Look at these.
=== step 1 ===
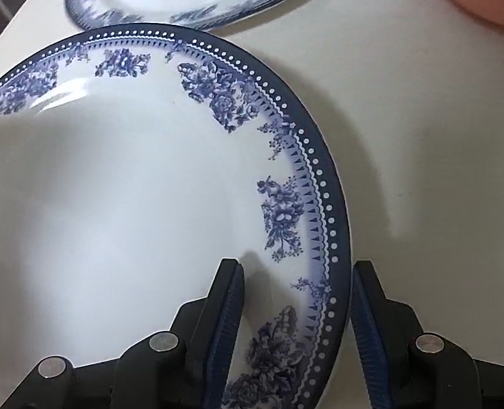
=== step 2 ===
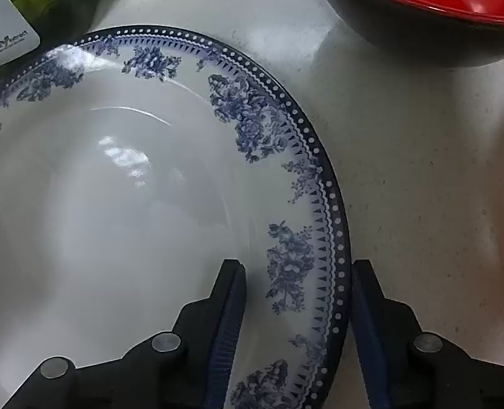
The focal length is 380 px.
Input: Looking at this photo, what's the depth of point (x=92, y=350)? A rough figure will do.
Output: 129 millimeters
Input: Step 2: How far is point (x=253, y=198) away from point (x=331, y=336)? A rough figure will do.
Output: 52 millimeters
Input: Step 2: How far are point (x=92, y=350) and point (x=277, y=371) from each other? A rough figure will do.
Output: 71 millimeters
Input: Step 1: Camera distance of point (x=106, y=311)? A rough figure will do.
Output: 134 millimeters
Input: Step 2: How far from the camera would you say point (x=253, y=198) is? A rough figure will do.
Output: 128 millimeters
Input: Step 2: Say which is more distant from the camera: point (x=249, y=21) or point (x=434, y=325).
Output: point (x=249, y=21)
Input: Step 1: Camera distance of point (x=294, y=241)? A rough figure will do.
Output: 118 millimeters
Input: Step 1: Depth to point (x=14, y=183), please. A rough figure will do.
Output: 154 millimeters
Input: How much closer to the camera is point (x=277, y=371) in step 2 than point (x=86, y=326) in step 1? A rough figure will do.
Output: 25 millimeters
